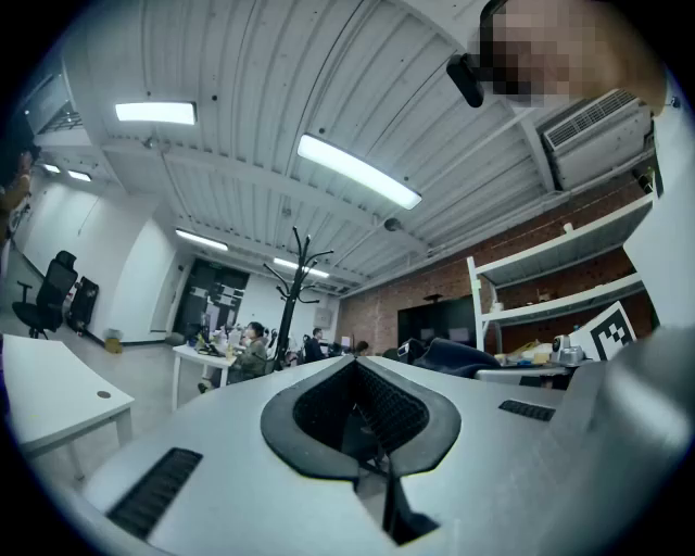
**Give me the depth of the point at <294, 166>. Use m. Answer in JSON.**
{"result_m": 1.67}

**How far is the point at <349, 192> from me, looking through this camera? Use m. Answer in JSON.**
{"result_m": 1.98}

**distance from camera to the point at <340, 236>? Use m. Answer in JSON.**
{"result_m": 2.87}

